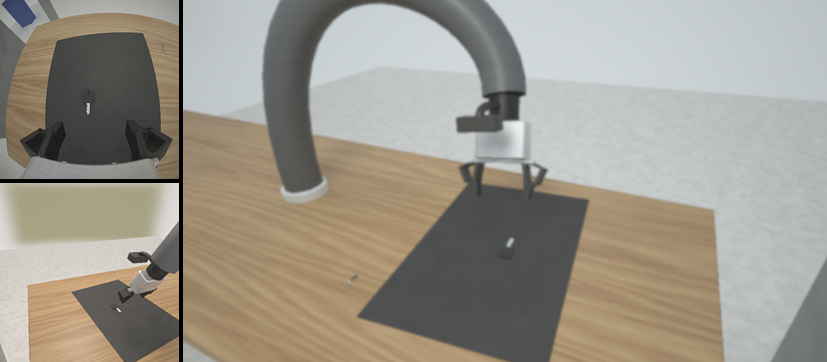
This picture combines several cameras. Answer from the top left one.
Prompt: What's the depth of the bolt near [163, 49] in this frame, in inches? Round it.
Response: 7 in

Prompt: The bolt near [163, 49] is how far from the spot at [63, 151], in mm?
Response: 359 mm

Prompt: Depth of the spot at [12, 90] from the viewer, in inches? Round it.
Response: 11 in

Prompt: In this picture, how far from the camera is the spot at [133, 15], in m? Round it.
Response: 0.24 m

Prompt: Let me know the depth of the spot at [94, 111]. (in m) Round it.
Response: 0.19 m

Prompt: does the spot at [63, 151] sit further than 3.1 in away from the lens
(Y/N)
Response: Y

